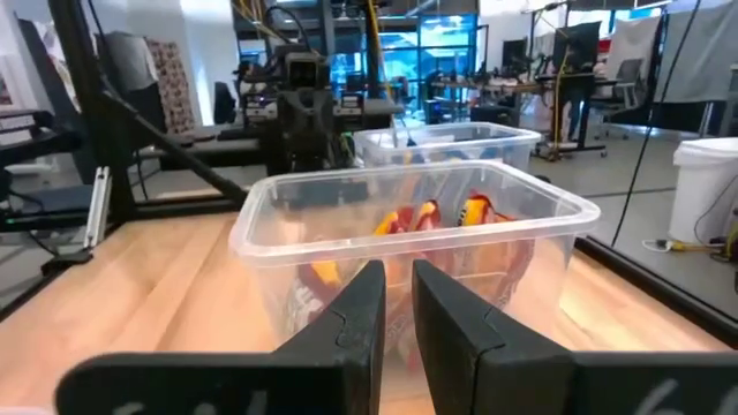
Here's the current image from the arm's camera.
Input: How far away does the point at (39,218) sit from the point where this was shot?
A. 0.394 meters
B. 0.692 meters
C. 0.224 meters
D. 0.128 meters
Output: B.
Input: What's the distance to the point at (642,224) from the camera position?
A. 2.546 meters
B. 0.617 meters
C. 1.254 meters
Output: A.
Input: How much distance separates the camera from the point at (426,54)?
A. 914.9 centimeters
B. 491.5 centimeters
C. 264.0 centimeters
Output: B.
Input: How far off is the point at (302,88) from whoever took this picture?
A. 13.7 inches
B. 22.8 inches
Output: B.
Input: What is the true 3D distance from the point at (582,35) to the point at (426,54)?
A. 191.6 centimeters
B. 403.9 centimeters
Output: A.
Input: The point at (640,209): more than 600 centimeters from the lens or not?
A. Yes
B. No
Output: B.
